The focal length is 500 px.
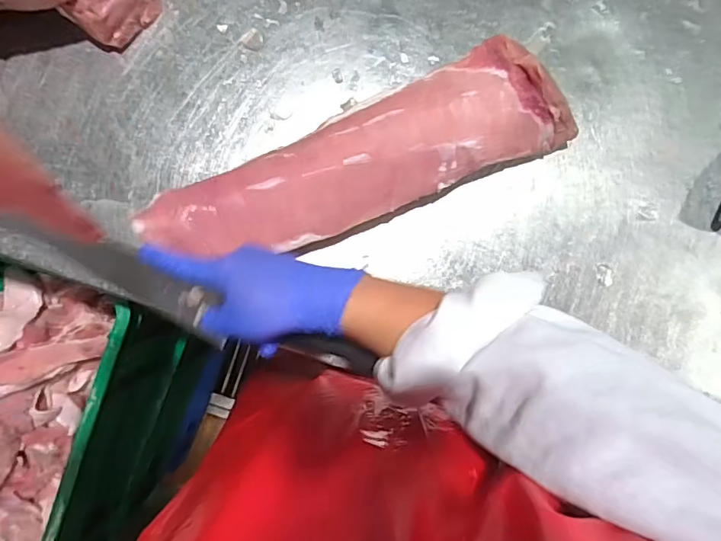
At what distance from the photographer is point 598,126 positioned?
560 mm

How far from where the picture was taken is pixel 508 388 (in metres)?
0.296

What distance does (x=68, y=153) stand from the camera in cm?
53.1

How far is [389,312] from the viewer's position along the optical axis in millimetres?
347

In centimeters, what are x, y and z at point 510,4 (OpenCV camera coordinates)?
(16.8, -29.8, 56.2)

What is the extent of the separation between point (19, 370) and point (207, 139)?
45.5cm

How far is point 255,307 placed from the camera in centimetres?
37.2

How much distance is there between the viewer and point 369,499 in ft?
0.913

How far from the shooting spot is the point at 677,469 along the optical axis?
22.9cm

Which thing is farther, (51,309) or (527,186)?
(51,309)

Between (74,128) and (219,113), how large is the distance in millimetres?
155

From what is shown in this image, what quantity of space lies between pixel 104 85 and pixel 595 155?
542 mm

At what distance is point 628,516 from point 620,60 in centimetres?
51.5

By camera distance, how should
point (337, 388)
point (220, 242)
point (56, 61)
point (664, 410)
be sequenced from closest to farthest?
point (664, 410) < point (337, 388) < point (220, 242) < point (56, 61)

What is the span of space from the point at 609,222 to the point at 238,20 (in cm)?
46.4

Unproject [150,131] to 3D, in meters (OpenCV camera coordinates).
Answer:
(-0.224, -0.149, 0.536)

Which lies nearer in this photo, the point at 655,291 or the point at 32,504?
the point at 655,291

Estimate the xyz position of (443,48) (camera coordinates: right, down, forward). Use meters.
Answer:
(0.092, -0.246, 0.556)

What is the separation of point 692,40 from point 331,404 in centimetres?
57.1

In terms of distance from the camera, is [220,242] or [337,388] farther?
[220,242]

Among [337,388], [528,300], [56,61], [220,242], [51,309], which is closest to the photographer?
[528,300]

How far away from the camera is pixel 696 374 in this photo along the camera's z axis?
55.0 centimetres

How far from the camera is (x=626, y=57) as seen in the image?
56.9 cm
